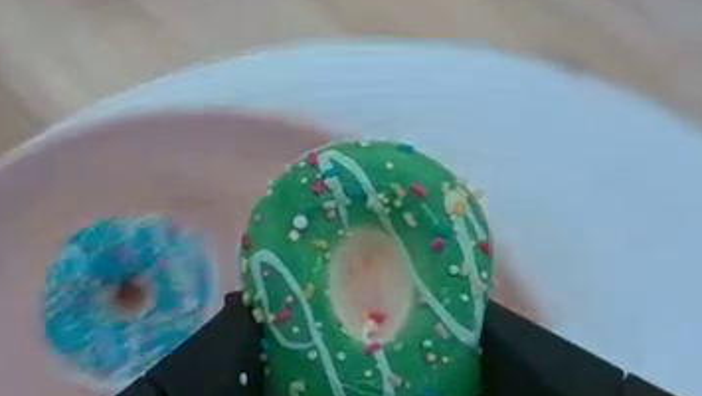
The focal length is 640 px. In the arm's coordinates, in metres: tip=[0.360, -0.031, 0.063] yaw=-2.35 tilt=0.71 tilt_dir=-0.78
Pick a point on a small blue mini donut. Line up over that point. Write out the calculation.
Small blue mini donut: at (129, 292)
Spot straight below the gripper: (356, 320)
Gap right in the image ~ -0.054 m
Gap up in the image ~ 0.017 m
Image right, in the arm's axes = (cos(yaw), sin(yaw)) = (cos(-2.35), sin(-2.35)) = (-0.703, -0.711)
Image up, in the arm's axes = (-sin(yaw), cos(yaw)) = (0.711, -0.703)
Move = gap right * image right + gap up * image up = -0.054 * (-0.703, -0.711) + 0.017 * (0.711, -0.703) = (0.050, 0.026) m
Target = tip + move = (0.360, -0.031) + (0.050, 0.026) = (0.410, -0.005) m
Distance to move = sqrt(0.050**2 + 0.026**2) = 0.056 m
Lined up before moving (within 0.02 m)? 0.056 >= 0.02, so no
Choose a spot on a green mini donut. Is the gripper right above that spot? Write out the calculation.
Green mini donut: at (366, 244)
Spot straight below the gripper: (356, 320)
Gap right in the image ~ 0.000 m
Gap up in the image ~ 0.007 m
Image right, in the arm's axes = (cos(yaw), sin(yaw)) = (cos(-2.35), sin(-2.35)) = (-0.703, -0.711)
Image up, in the arm's axes = (-sin(yaw), cos(yaw)) = (0.711, -0.703)
Move = gap right * image right + gap up * image up = 0.000 * (-0.703, -0.711) + 0.007 * (0.711, -0.703) = (0.005, -0.005) m
Target = tip + move = (0.360, -0.031) + (0.005, -0.005) = (0.365, -0.036) m
Distance to move = sqrt(0.005**2 + (-0.005)**2) = 0.007 m
Lined up (within 0.02 m)? 0.007 < 0.02, so yes
